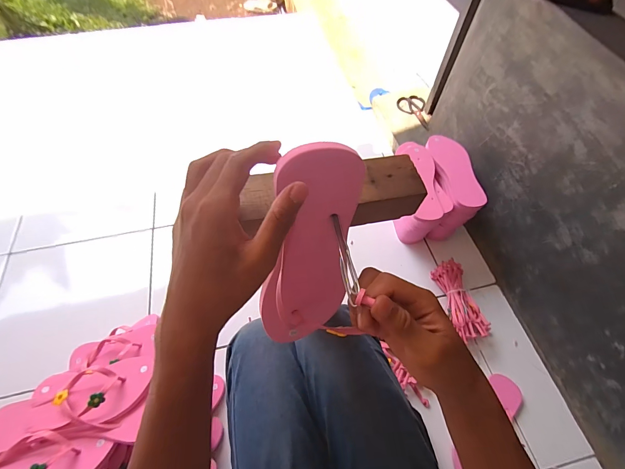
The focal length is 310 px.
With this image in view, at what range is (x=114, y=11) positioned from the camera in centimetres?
211.7

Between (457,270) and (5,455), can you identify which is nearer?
(5,455)

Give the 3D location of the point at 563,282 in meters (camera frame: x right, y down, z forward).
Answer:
(0.532, 0.101, 0.664)

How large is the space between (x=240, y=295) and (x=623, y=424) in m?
0.788

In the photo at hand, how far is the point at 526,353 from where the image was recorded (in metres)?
0.755

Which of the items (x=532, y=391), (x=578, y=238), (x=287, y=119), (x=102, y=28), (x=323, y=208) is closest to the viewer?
(x=323, y=208)

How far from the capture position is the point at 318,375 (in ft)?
1.450

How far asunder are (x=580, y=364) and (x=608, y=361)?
65 millimetres

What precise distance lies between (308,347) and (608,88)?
0.653 meters

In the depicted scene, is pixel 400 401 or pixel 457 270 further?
pixel 457 270

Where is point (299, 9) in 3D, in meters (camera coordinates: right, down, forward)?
(-0.086, -1.432, 2.002)

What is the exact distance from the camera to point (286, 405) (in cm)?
43.7

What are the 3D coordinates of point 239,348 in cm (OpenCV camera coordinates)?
(-11.3, 17.6, 48.5)

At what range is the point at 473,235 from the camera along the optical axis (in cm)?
90.5

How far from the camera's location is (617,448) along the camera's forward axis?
600 millimetres

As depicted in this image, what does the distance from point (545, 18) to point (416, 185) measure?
1.931 feet

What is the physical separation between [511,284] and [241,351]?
2.302 ft

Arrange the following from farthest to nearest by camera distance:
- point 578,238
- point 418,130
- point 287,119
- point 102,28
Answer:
point 102,28
point 287,119
point 418,130
point 578,238

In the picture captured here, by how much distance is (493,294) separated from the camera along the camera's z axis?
83.4 centimetres

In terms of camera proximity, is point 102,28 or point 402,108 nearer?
point 402,108

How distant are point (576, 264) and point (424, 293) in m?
0.579

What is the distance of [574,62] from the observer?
573mm

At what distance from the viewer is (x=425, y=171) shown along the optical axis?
0.797 meters
